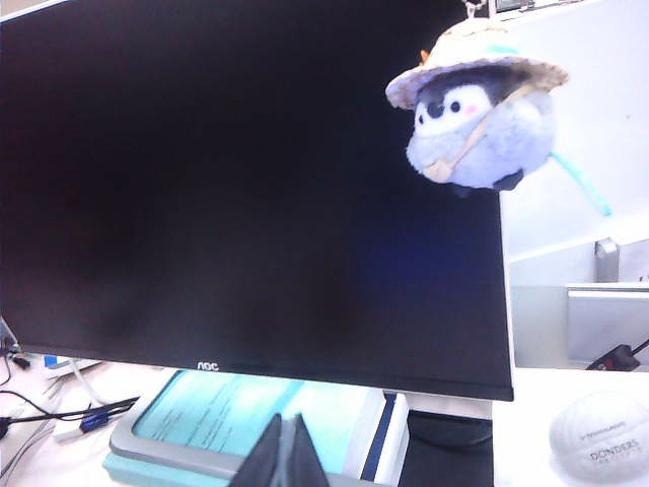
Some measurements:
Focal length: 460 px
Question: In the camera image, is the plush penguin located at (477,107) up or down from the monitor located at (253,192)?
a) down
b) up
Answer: b) up

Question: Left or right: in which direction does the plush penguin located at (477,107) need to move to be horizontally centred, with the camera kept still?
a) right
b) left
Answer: b) left

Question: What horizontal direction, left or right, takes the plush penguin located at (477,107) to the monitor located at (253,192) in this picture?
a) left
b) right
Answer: a) left

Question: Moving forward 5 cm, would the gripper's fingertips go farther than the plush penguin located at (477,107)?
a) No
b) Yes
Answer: a) No

